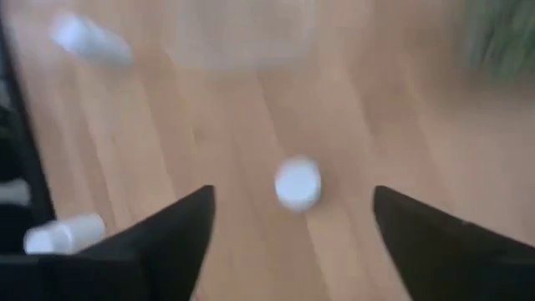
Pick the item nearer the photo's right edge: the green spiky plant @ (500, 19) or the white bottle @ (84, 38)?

the green spiky plant

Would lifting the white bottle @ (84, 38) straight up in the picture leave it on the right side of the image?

no

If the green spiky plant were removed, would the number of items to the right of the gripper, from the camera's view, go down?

yes

